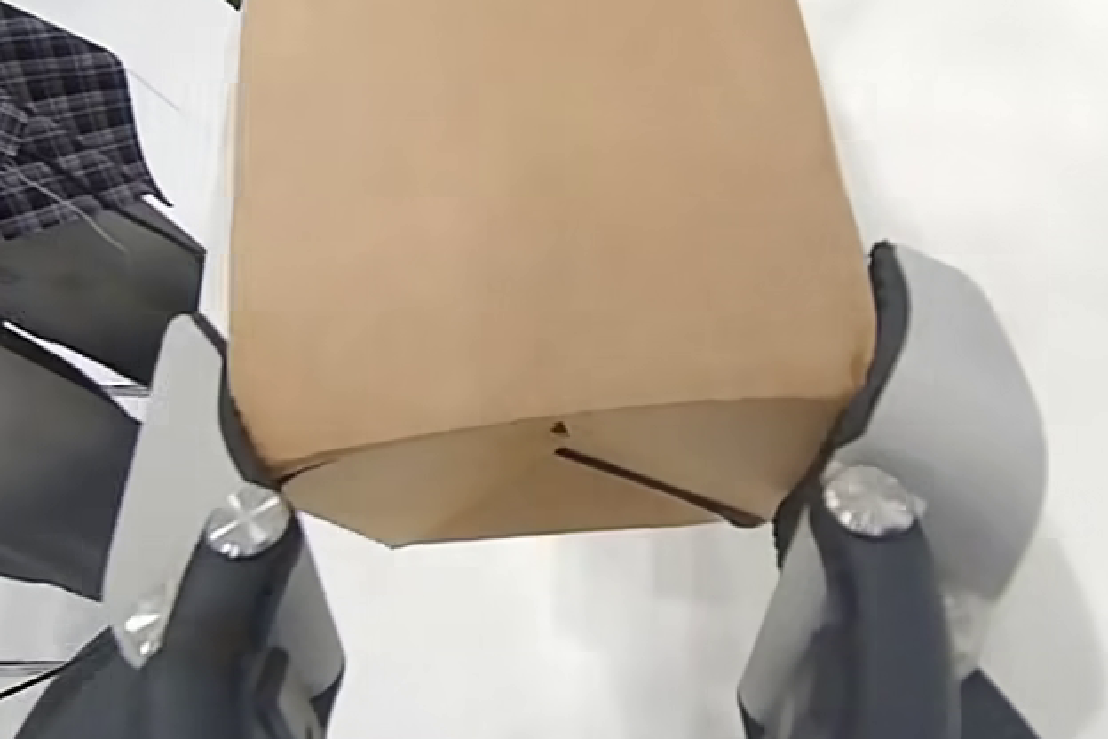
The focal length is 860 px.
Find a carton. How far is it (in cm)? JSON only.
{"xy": [531, 203], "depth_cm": 9.6}
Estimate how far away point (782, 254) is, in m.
0.092
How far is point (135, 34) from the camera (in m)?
2.884
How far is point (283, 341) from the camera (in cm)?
9.5
